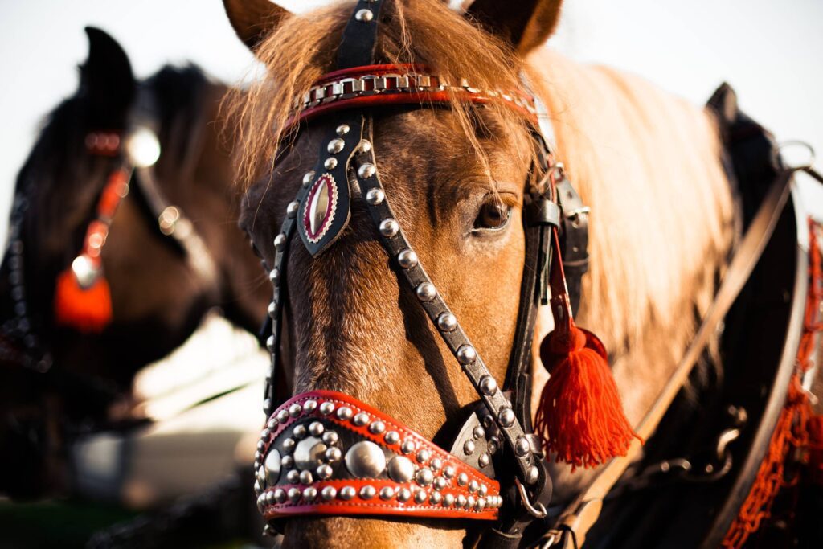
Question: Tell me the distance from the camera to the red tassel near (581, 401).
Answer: Roughly 904 mm

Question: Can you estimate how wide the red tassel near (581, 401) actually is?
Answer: Roughly 72 mm

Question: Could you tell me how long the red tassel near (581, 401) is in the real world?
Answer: Roughly 120 mm

